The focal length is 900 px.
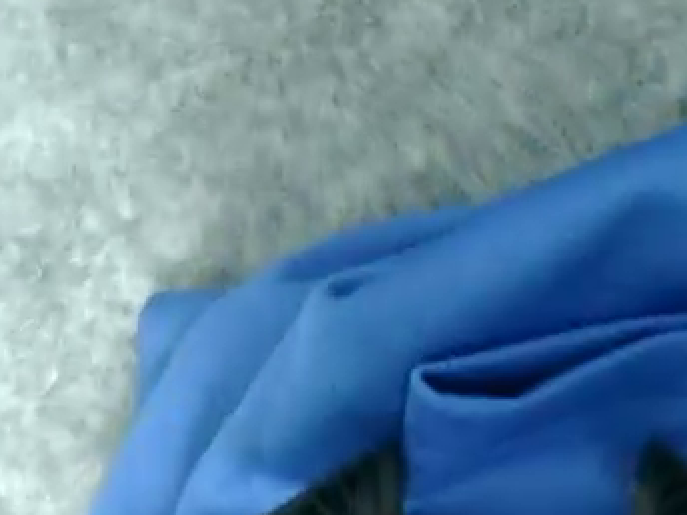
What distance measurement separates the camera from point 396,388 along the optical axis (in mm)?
127

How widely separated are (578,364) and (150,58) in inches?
3.07

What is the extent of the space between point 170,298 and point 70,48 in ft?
0.132

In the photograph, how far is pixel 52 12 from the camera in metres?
0.143

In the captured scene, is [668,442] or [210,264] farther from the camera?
[210,264]

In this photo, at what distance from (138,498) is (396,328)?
50 mm

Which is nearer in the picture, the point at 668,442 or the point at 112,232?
the point at 668,442

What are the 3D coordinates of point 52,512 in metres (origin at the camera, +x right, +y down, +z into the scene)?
(-0.051, 0.045, 0.165)

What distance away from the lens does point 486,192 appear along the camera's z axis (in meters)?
0.141

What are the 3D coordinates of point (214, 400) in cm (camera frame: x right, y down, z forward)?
(-1.9, 2.1, 13.7)

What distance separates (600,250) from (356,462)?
0.045m

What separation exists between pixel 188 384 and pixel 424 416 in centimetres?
3.7

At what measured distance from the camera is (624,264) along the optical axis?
4.73 inches

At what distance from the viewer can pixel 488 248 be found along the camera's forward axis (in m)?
0.122

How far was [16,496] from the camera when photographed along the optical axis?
6.50 inches

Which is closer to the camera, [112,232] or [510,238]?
[510,238]

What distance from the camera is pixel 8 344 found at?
0.158 m

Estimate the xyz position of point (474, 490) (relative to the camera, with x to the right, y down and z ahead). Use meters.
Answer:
(0.019, 0.034, 0.129)

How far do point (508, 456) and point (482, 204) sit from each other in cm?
3.9

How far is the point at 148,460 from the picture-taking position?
0.141m

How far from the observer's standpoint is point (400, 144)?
14.0 cm
